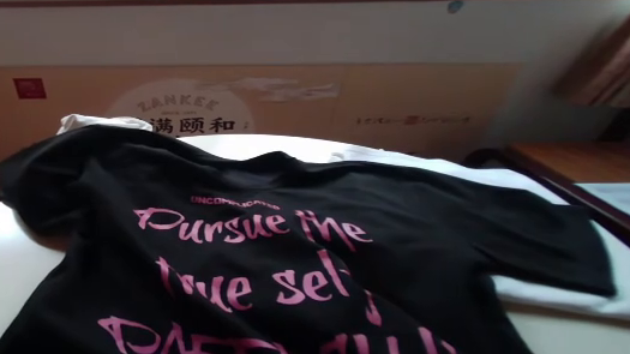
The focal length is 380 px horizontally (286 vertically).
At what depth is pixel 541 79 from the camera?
158.7cm

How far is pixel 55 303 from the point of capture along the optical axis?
317 mm

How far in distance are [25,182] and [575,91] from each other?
172.3 centimetres

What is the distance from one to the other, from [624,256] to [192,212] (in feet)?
1.548

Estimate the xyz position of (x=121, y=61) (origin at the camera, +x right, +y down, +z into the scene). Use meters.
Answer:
(-0.640, -0.538, 1.184)

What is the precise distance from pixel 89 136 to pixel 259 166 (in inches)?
10.82

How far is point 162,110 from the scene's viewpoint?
1.314 meters

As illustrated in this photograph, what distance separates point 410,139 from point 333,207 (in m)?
1.244

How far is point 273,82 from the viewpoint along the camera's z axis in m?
1.406

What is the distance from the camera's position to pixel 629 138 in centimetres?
179.5

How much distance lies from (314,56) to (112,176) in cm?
110.4

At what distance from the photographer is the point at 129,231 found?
1.293ft

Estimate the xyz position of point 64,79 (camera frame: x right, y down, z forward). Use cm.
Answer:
(-85.5, -46.5, 114.6)

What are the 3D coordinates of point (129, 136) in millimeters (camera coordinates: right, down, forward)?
(-264, -79, 520)

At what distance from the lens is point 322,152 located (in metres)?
0.717

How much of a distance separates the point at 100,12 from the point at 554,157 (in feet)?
5.082

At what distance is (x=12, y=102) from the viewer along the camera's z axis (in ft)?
3.771

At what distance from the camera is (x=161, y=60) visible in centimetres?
123.1
